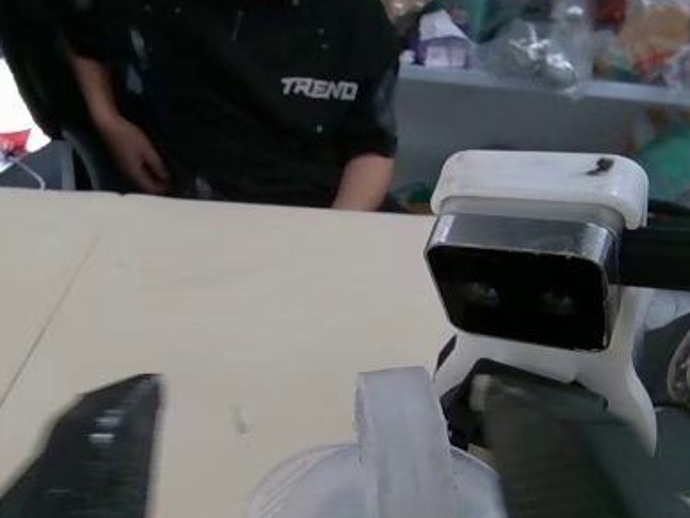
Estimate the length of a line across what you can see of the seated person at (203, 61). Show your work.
Physical size: about 47.9 cm
Opposite edges: (70, 59), (398, 65)
Apparent size = sqrt((398 - 70)^2 + (65 - 59)^2) = 328 px
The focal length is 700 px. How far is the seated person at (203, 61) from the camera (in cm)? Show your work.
Distance from the camera = focal length * physical size / apparent size = 700 * 47.9 / 328 = 102.2 cm
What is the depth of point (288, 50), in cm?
95.9
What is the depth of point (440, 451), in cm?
10.0
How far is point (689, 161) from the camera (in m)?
1.420
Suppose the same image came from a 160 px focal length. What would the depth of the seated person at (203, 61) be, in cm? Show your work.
Distance from the camera = focal length * physical size / apparent size = 160 * 47.9 / 328 = 23.4 cm
